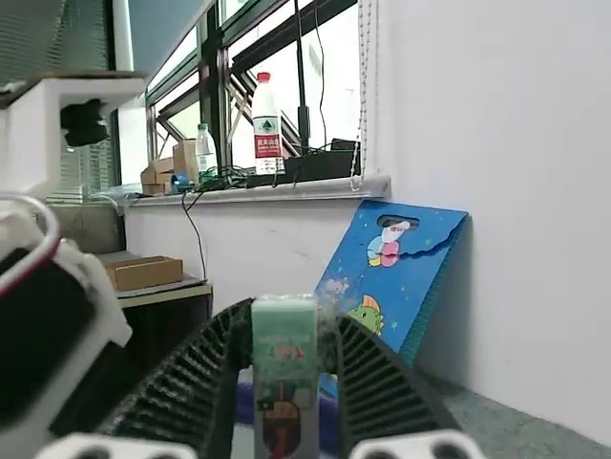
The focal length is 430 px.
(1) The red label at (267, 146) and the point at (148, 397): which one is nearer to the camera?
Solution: The point at (148, 397).
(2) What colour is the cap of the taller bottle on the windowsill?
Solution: Red
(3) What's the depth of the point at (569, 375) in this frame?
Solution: 43.6 cm.
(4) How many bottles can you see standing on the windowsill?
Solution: There are two bottles on the windowsill.
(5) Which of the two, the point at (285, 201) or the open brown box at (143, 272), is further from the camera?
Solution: The open brown box at (143, 272).
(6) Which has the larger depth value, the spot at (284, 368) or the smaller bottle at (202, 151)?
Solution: The smaller bottle.
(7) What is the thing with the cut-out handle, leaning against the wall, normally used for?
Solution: It is normally used for carrying or storing things.
